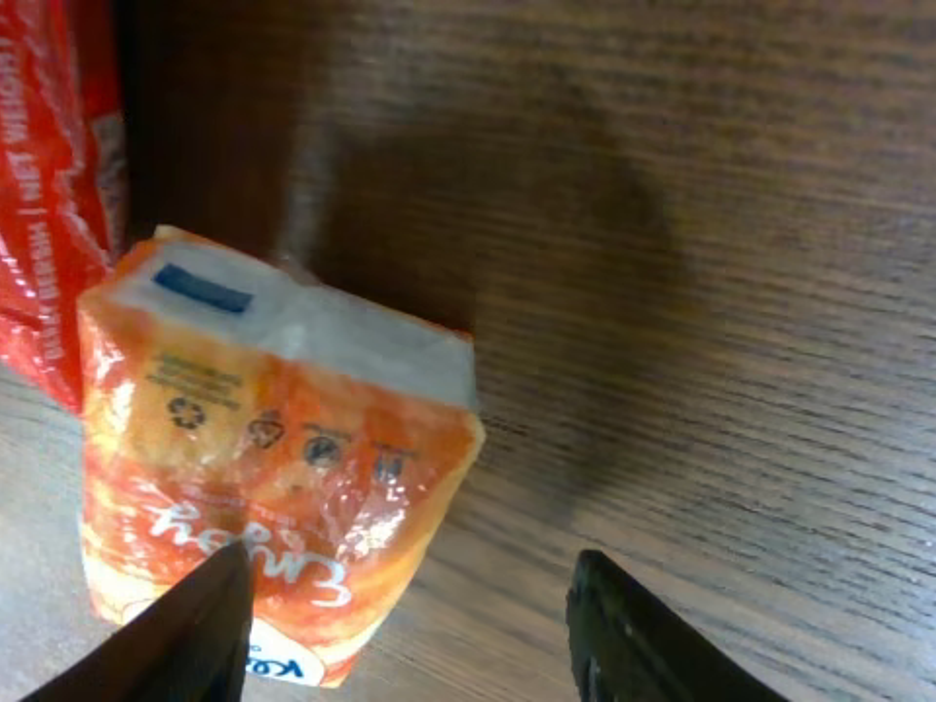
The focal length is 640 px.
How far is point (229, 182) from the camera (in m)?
0.110
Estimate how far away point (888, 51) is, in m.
0.064
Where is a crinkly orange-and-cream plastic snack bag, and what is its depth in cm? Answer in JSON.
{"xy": [285, 429], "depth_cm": 8.2}
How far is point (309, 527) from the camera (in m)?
0.087
